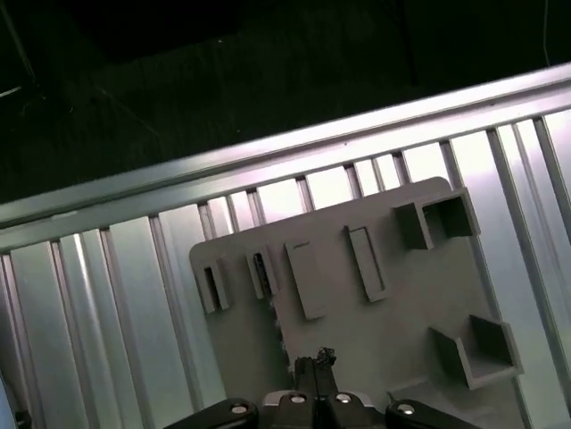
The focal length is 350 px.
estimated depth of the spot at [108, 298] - 269 mm.
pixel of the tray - [393, 323]
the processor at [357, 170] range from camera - Processor not found.
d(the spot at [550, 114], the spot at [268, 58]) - 961 mm.
